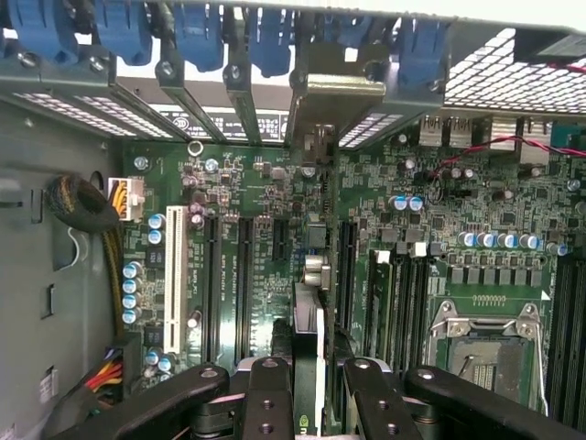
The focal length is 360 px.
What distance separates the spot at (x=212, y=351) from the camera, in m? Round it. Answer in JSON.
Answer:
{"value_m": 0.22}
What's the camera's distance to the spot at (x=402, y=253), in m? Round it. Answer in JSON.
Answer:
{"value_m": 0.21}
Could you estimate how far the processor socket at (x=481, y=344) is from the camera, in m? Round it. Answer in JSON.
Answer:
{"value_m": 0.23}
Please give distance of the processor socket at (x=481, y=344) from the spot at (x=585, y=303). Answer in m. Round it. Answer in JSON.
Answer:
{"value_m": 0.07}
